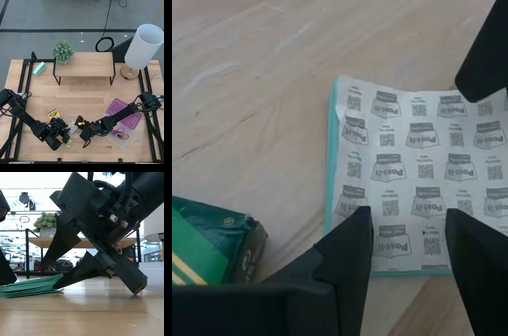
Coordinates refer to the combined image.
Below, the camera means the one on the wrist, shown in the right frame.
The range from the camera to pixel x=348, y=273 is 7 cm.
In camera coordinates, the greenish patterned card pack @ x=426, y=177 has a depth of 12 cm.
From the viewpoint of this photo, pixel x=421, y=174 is 12 cm away.
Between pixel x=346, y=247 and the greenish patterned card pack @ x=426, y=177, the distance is 6 cm.
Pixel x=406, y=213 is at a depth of 12 cm.
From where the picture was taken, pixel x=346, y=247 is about 8 cm away.
